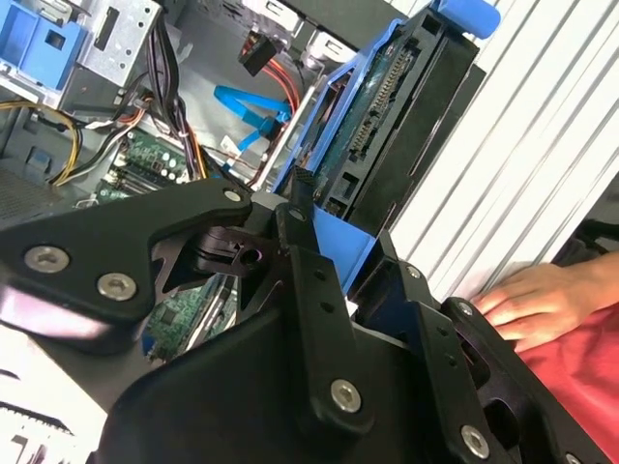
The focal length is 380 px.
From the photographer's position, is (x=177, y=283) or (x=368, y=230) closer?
(x=177, y=283)

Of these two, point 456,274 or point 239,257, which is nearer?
point 239,257

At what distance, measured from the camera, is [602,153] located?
0.474 metres

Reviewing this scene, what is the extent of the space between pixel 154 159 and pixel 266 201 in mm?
336

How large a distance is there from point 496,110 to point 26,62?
18.09 inches

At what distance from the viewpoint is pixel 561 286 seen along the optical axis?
17.89 inches

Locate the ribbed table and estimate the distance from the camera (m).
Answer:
(542,145), 0.467 m

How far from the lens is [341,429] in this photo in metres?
0.060

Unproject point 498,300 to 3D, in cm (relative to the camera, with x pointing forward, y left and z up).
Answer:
(47.3, -23.7, -8.8)

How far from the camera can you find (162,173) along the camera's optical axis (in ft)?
1.364

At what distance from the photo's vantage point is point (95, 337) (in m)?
0.064

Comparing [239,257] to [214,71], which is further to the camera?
[214,71]

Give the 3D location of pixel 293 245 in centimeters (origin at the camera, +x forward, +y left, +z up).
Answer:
(10.2, 0.4, -0.4)

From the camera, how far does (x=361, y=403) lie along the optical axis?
0.215ft

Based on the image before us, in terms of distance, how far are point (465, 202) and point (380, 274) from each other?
1.286ft

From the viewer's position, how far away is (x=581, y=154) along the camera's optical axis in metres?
0.473

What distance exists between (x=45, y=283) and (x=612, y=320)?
76.6cm

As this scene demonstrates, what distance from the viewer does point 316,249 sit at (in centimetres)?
10.7
